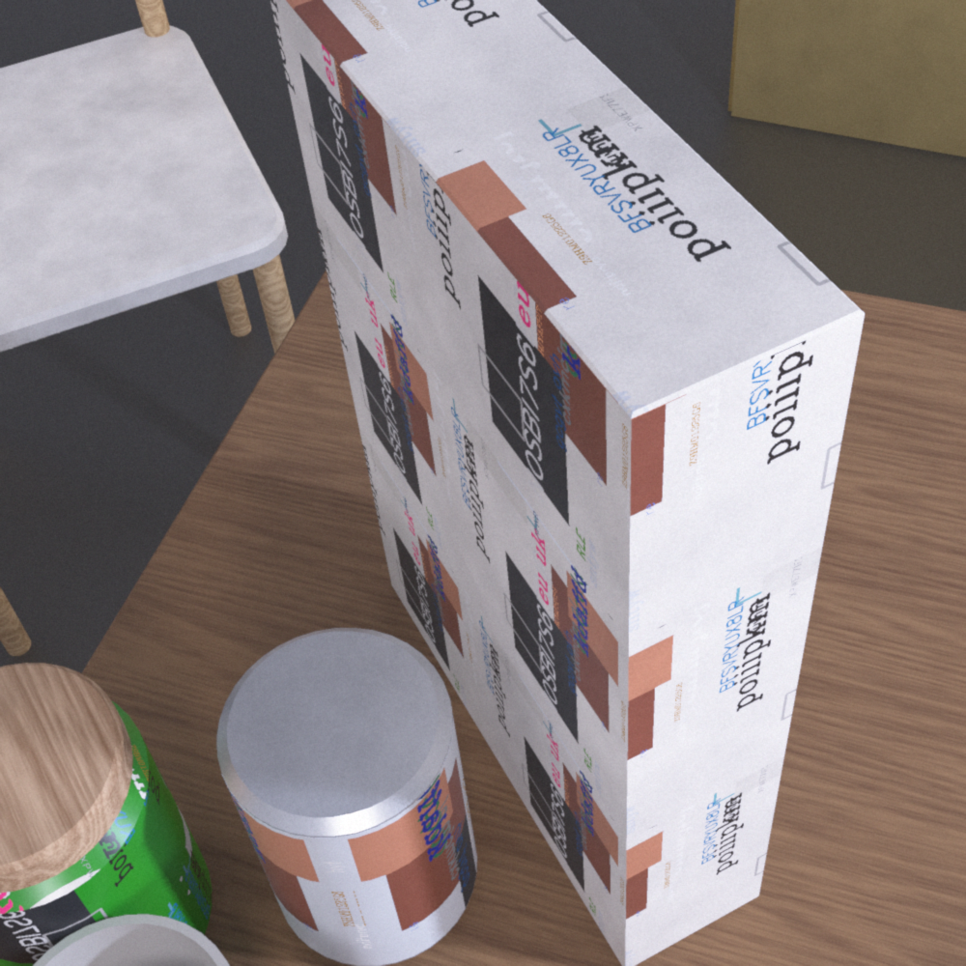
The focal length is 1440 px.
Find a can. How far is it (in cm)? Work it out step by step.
Location: (353, 792)
Endpoints: (240, 817), (463, 778)
Apparent size = sqrt((463 - 240)**2 + (817 - 778)**2) = 226 px
Physical size ~ 7.2 cm
Depth = focal length * physical size / apparent size = 1440 * 7.2 / 226 = 45.9 cm
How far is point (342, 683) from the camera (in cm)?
45.3
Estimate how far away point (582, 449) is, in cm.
31.3
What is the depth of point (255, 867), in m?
0.53
